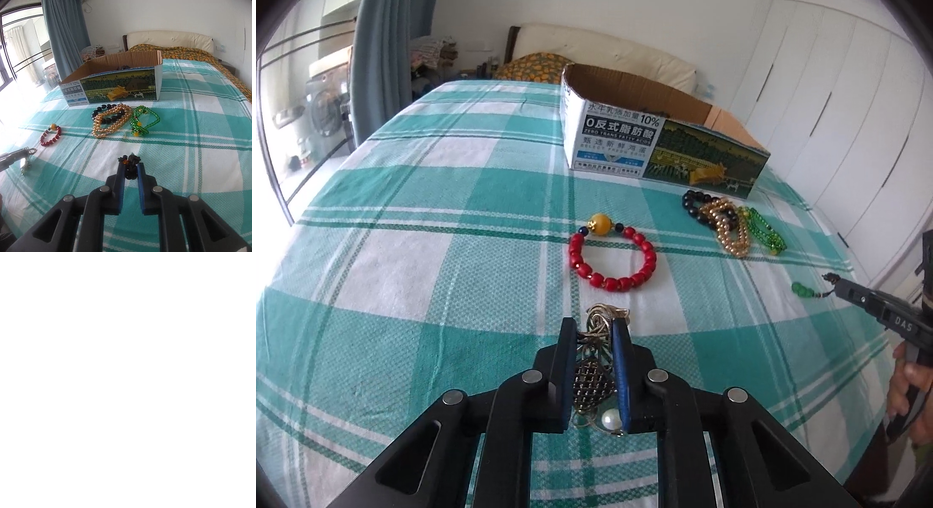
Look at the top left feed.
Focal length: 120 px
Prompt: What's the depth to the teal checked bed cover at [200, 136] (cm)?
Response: 17.9 cm

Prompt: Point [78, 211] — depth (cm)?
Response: 6.0 cm

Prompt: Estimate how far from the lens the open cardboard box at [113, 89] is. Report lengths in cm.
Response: 27.7 cm

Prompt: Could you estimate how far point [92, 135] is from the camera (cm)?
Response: 23.4 cm

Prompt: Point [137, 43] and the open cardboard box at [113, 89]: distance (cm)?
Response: 216.7 cm

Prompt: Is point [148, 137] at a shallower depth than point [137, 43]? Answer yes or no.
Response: Yes

